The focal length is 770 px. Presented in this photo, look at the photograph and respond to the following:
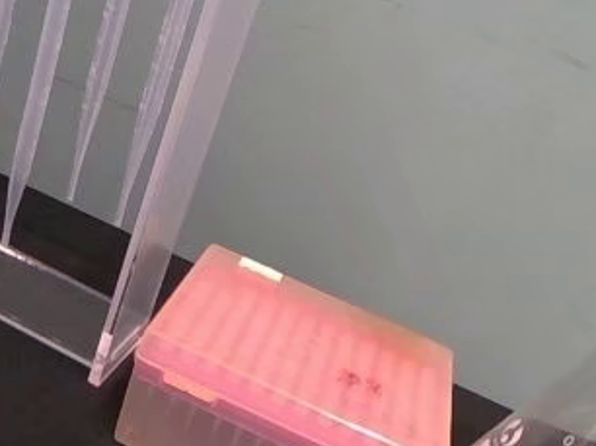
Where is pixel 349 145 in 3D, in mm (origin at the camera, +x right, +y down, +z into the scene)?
(43, -68, 687)

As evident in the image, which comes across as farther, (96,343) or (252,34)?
(252,34)

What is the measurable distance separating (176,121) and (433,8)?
414 millimetres

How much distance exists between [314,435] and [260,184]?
0.472 meters

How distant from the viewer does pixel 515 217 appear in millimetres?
682

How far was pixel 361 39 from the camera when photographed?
0.650 meters

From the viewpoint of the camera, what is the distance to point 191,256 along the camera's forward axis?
0.771 meters

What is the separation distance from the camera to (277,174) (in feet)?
2.343

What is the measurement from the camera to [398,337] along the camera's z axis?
1.065ft

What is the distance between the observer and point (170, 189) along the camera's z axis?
0.289 m

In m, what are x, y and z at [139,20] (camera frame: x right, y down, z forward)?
(-0.139, -0.177, 0.662)

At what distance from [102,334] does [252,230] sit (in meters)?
0.438

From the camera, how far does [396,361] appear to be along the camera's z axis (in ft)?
1.014

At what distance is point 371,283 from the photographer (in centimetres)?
73.8

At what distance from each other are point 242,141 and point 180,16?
44.1 cm

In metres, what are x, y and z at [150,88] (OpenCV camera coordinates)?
(-0.055, -0.050, 0.283)

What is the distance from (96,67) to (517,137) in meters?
0.448

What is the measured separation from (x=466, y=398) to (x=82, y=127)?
24.5cm

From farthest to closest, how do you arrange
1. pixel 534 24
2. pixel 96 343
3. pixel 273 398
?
pixel 534 24
pixel 96 343
pixel 273 398

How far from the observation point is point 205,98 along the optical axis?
27.9 centimetres

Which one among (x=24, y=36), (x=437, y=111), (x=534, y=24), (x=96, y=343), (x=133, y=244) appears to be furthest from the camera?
(x=24, y=36)

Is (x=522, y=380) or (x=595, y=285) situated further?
(x=522, y=380)

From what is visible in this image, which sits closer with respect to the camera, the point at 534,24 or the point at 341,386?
the point at 341,386
